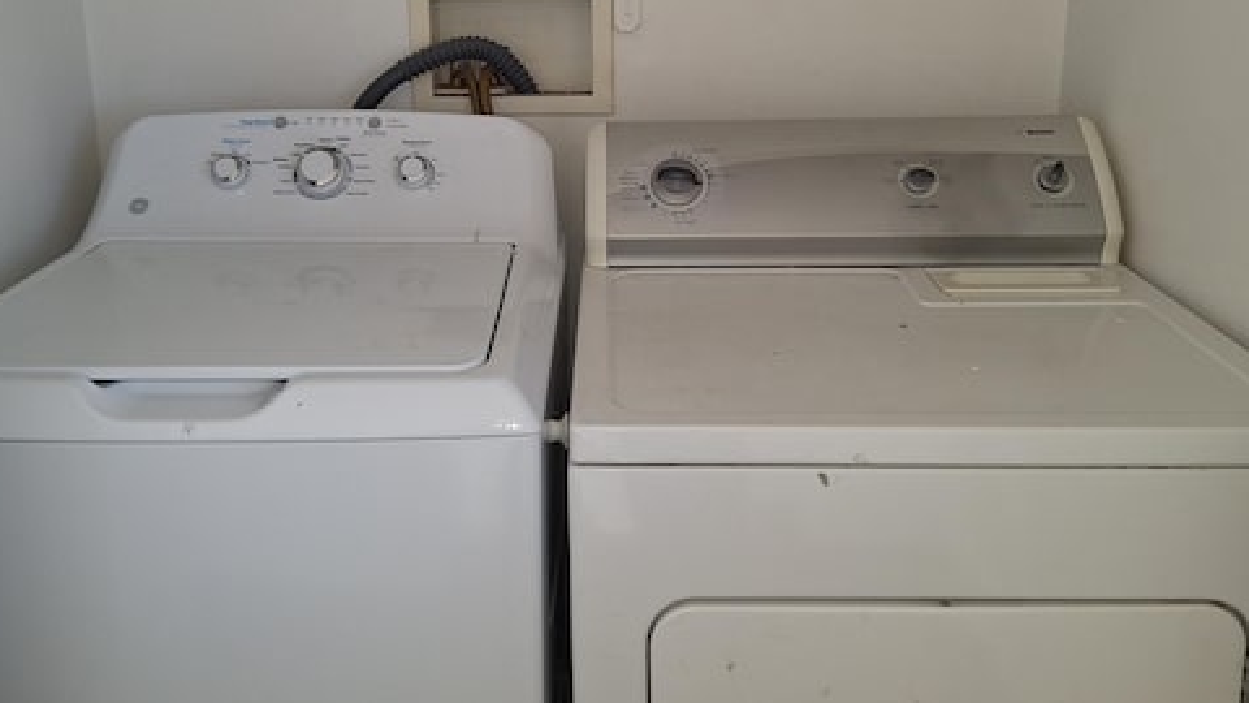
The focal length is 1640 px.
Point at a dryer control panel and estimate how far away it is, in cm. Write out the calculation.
Pixel: (849, 193)
Opposite edges: (589, 193), (1114, 199)
Size in the image = sqrt((1114 - 589)^2 + (199 - 193)^2) = 525 px
Real size: about 66.2 cm
Depth = focal length * real size / size in the image = 1640 * 66.2 / 525 = 206.8 cm
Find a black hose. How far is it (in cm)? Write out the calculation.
Pixel: (443, 61)
Opposite edges: (362, 92), (516, 58)
Size in the image = sqrt((516 - 362)^2 + (92 - 58)^2) = 158 px
Real size: about 22.2 cm
Depth = focal length * real size / size in the image = 1640 * 22.2 / 158 = 230.4 cm
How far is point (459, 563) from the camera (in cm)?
165.6
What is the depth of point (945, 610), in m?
1.638
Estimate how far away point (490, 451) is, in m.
1.639
